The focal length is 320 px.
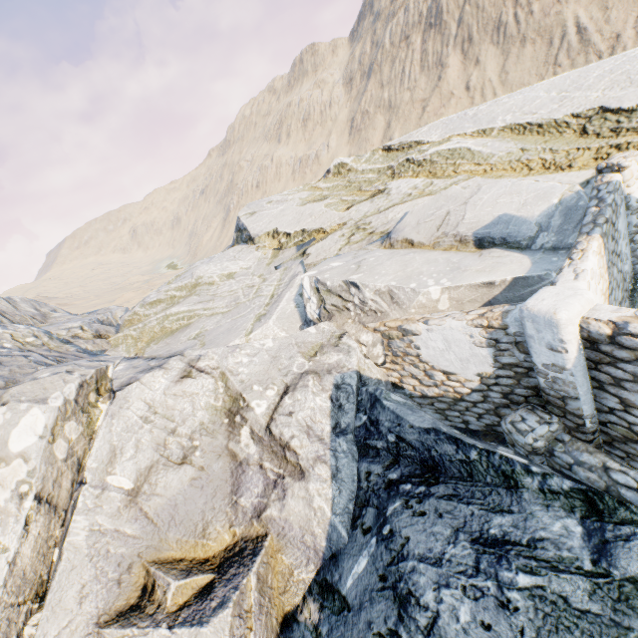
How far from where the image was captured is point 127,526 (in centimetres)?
539

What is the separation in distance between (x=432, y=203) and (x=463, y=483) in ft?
24.6

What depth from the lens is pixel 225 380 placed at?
6410 mm

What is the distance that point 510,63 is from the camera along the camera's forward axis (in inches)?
1422

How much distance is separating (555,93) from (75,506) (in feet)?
63.3

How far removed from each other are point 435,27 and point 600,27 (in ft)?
79.7

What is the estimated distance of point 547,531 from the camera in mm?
3680

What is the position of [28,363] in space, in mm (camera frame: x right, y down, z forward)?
(-7764, 1185, 8523)

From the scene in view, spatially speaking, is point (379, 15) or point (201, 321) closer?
point (201, 321)

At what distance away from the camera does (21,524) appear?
5.09 meters

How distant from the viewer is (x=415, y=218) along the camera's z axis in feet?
30.4

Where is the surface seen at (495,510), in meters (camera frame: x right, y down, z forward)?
(2.23, 2.42, 4.02)

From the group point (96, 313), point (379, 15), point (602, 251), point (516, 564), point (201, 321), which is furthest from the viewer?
point (379, 15)

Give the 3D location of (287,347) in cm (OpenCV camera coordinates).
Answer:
(-68, 61, 690)

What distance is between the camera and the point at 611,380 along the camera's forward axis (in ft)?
14.4

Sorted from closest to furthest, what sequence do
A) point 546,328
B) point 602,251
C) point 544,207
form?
point 546,328
point 602,251
point 544,207

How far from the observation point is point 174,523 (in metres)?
5.48

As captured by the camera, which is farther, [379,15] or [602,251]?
[379,15]

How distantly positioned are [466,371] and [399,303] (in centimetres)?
188

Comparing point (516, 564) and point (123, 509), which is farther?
point (123, 509)

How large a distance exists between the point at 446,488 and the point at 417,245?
20.7 feet

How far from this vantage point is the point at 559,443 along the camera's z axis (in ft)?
16.7

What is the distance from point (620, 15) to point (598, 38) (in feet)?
6.60
